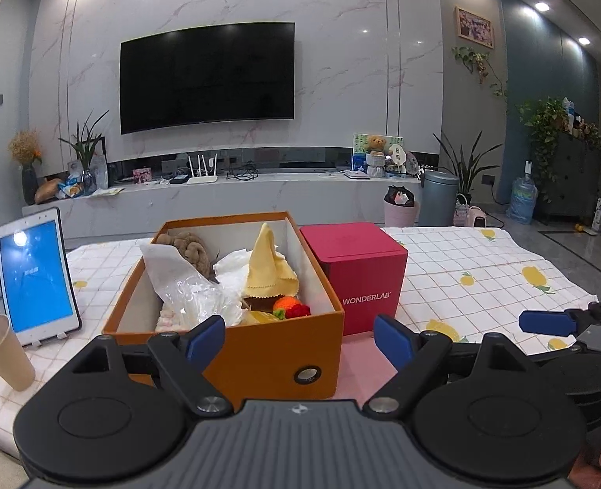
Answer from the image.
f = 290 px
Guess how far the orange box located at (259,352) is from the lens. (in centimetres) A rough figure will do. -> The orange box located at (259,352) is at a depth of 23 centimetres.
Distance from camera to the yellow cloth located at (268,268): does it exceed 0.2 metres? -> Yes
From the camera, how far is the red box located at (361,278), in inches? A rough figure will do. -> In this image, the depth of the red box located at (361,278) is roughly 14 inches.
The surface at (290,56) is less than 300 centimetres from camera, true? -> Yes
